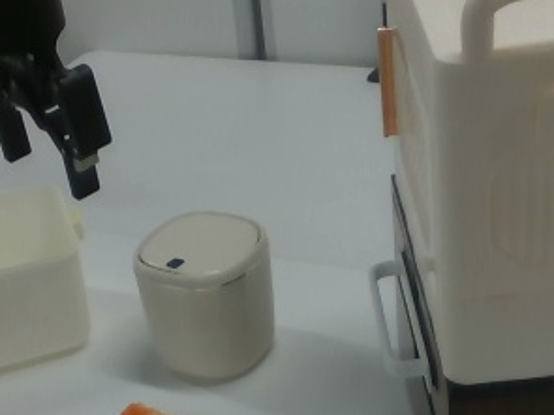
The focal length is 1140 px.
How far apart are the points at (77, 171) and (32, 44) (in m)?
0.097
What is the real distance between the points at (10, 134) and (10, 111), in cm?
1.8
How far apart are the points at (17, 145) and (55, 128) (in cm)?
10.2
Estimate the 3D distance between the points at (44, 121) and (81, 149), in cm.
3.7
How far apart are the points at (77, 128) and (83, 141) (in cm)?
1.0
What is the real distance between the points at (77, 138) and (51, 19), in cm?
8.1
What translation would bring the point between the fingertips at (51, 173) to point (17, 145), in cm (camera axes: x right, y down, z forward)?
-3.0, -2.5, 2.2
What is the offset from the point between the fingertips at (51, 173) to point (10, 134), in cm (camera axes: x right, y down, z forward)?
-3.4, -3.2, 1.3
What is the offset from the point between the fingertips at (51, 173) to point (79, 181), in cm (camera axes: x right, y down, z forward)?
2.7, 1.1, -4.5
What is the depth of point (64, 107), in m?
0.770
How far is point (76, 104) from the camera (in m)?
0.770
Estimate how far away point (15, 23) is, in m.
0.756
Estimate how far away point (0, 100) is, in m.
0.847
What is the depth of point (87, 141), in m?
0.788
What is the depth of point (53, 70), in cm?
77.8
